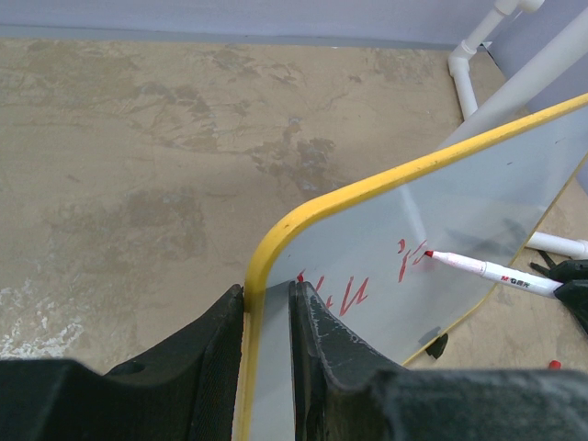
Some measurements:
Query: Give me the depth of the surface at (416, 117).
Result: Roughly 24.9 in.
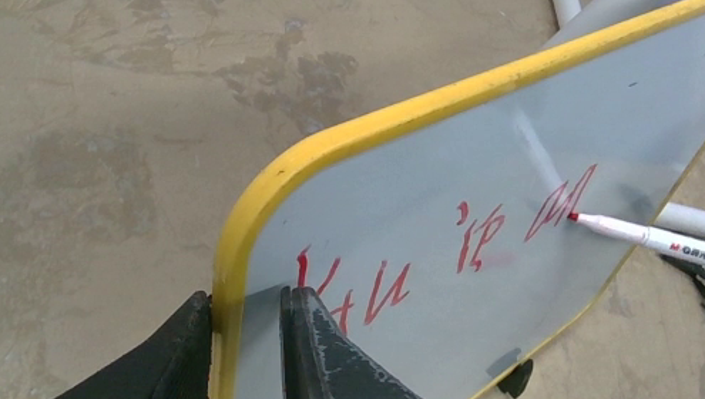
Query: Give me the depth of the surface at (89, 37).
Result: Roughly 16.3 in.
